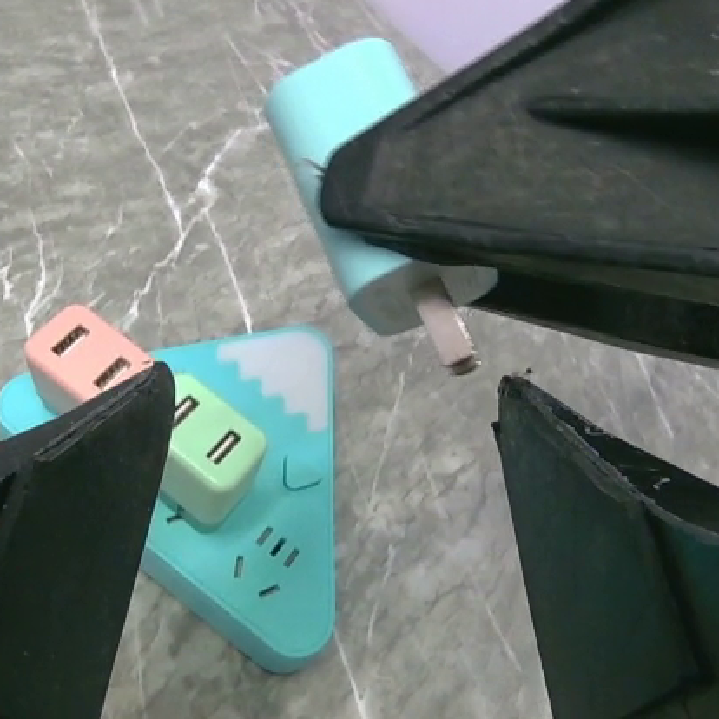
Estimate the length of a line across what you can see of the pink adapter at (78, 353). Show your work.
Real span ≈ 3.0 cm
Edges: (35, 378), (118, 331)
Span in pixels = √((118 − 35)² + (378 − 331)²) = 95 px
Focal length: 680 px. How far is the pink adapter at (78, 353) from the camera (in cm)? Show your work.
Distance = focal length × real span ÷ span in pixels = 680 × 3.0 ÷ 95 = 21.5 cm
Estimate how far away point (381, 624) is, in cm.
28.0
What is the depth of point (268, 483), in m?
0.259
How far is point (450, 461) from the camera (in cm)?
35.5
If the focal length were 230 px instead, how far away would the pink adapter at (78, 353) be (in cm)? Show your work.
Distance = focal length × real span ÷ span in pixels = 230 × 3.0 ÷ 95 = 7.3 cm
